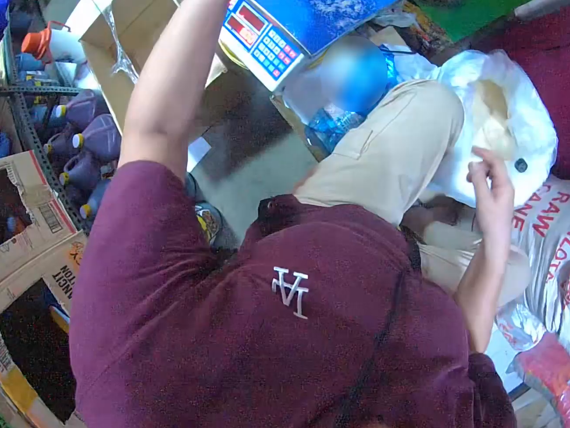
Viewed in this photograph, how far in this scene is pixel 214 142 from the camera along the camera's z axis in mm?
859

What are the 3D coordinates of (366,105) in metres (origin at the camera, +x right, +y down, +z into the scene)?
(0.180, -0.253, 0.568)

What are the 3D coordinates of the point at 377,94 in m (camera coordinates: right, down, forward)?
(0.204, -0.278, 0.554)

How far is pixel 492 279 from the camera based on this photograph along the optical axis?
28.2cm

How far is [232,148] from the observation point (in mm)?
841

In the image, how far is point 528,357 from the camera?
83.5cm

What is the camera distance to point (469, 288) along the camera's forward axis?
316 millimetres

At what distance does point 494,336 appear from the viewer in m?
0.989

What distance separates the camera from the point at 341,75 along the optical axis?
559 millimetres

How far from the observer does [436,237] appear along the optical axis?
0.640 meters

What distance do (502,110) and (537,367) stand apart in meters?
1.336

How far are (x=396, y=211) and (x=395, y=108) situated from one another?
17.6cm

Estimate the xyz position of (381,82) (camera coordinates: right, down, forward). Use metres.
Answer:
(0.211, -0.308, 0.543)

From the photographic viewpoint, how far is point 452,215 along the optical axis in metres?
0.675
